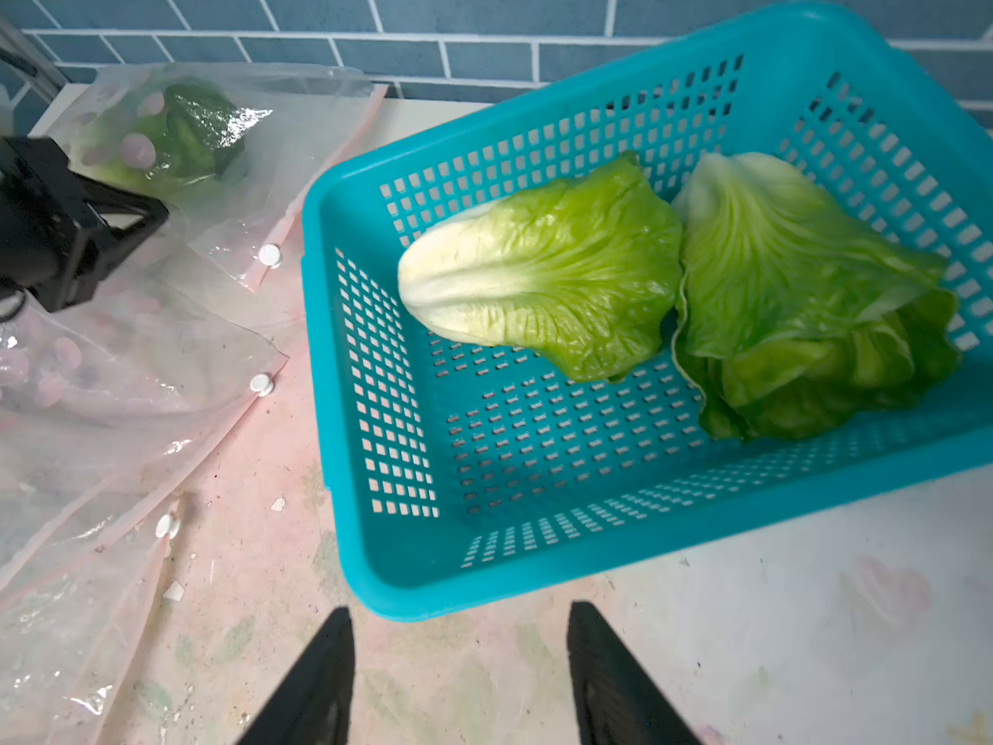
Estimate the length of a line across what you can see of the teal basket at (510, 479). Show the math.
Physical span ≈ 26.1 cm
Opposite edges: (609, 65), (739, 531)
Apparent span = √((739 - 609)² + (531 - 65)²) = 484 px
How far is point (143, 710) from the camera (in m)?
0.29
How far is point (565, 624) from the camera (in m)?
0.26
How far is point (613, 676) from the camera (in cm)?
7.1
